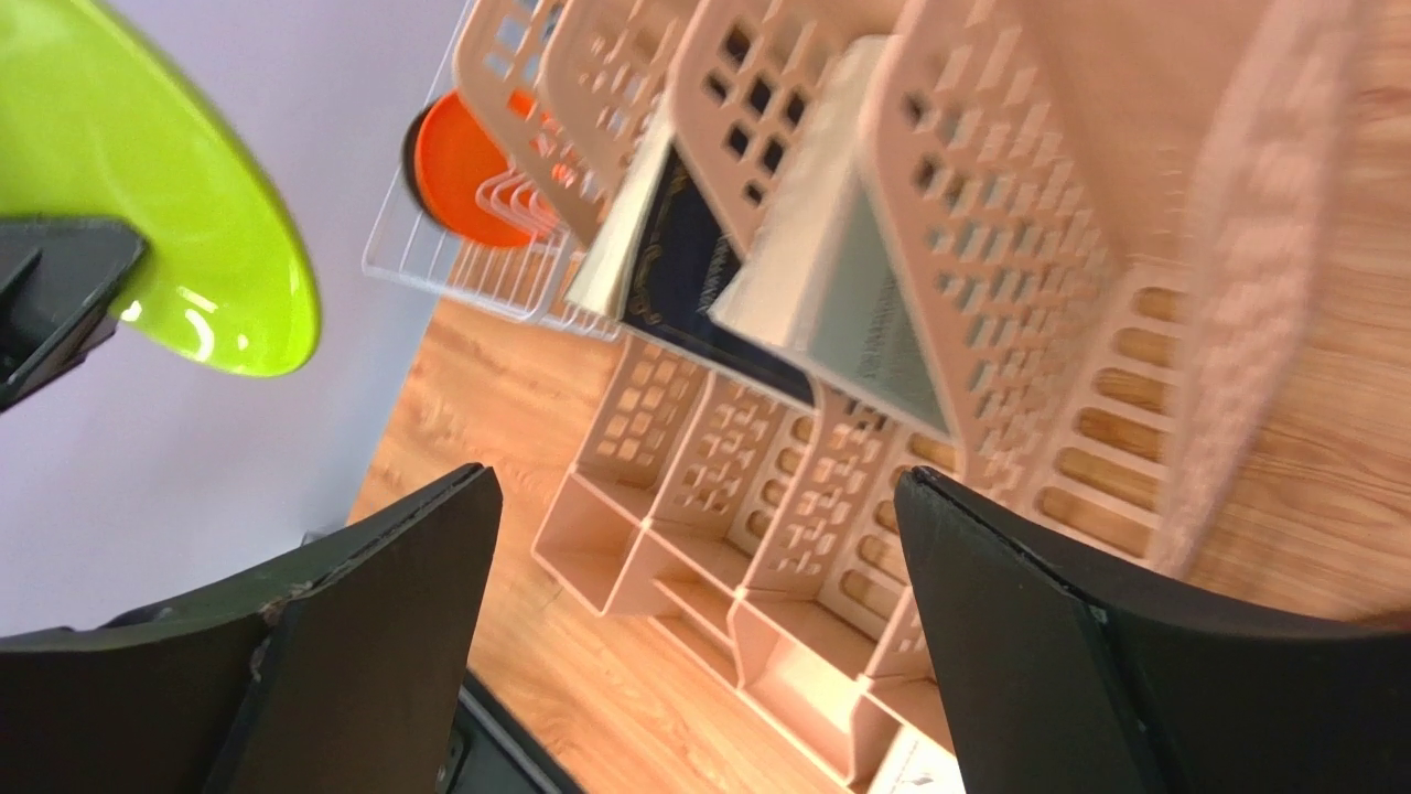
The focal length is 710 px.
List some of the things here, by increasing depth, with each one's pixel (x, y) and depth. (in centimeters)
1. beige plastic file organizer: [746, 75], 25.6 cm
2. beige plastic file organizer: [606, 62], 30.6 cm
3. dark blue book: [682, 260], 33.1 cm
4. beige plastic file organizer: [498, 55], 35.1 cm
5. beige plastic file organizer: [1109, 307], 38.2 cm
6. beige plastic file organizer: [756, 533], 48.9 cm
7. orange plate: [453, 154], 65.6 cm
8. white wire dish rack: [405, 246], 84.9 cm

